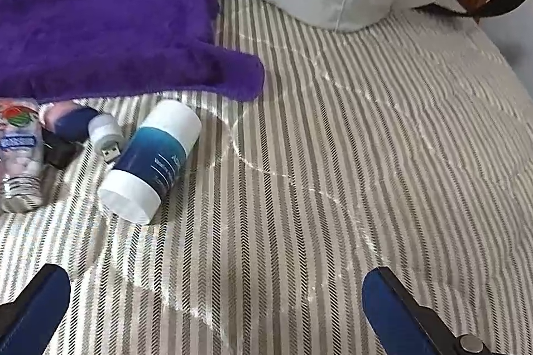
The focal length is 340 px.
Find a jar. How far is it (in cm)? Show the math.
Pixel: (153, 163)
Edge pixels: (117, 215), (187, 105)
Span in pixels = √((187 - 117)² + (215 - 105)²) = 130 px
Physical span ≈ 8.1 cm
Depth = focal length · physical span / span in pixels = 340 · 8.1 / 130 = 21.2 cm
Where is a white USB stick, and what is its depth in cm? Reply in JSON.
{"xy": [106, 133], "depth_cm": 22.3}
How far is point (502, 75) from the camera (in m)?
0.285
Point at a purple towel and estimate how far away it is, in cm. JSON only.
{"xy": [97, 41], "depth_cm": 31.7}
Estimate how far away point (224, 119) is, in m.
0.251
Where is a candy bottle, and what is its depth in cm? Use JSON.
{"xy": [17, 153], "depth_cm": 20.5}
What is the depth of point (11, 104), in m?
0.215
